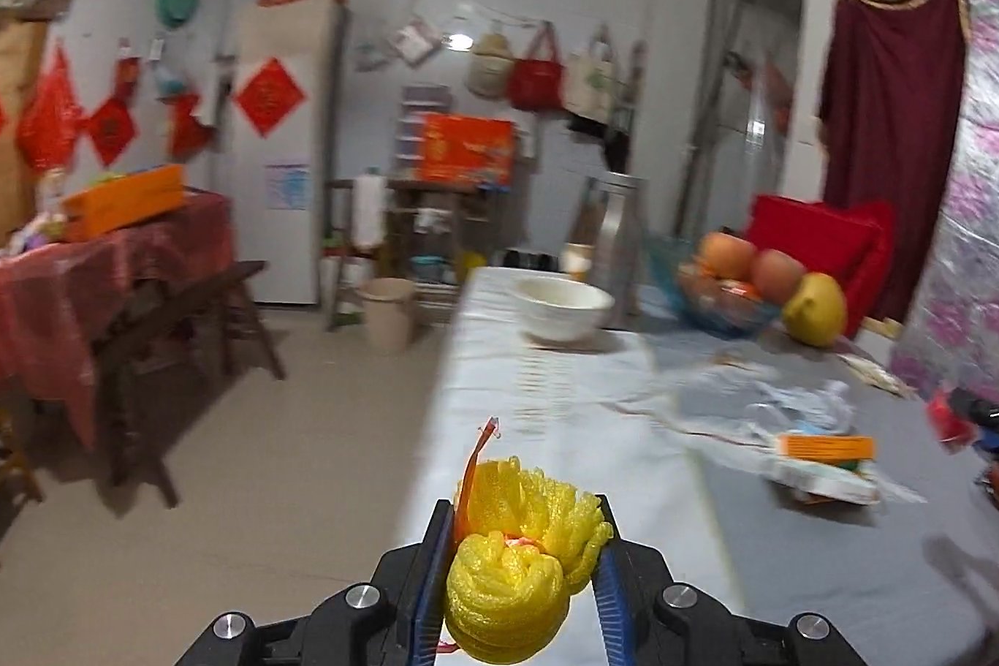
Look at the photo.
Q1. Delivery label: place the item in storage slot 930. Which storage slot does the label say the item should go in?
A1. Slot 930.

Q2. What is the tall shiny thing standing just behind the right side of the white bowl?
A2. It is a silver metal bottle.

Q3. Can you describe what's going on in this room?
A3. A gripper is holding a bundle of yellow foam netting over a table covered in white and grey cloth. The table has a bowl, a metal bottle, fruit and some small packages on it. Behind it is a lived-in room with red decorations, bags hanging on the wall and another table with a bench.

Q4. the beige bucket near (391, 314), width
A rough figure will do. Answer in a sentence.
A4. I'd say 253 millimetres.

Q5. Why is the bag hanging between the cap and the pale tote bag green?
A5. It's red, not green.

